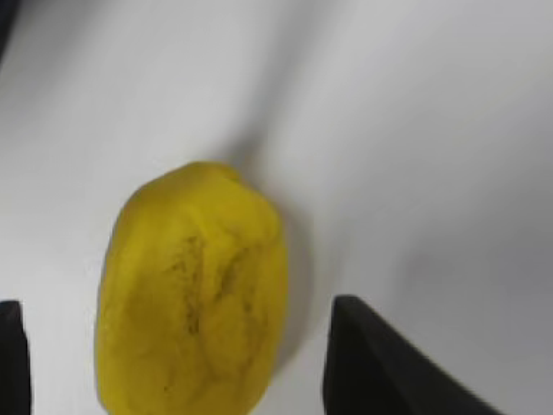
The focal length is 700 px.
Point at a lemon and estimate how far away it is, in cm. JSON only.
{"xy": [193, 296], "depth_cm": 14.5}
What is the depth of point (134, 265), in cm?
14.8
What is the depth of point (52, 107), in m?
0.206
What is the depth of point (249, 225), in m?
0.151
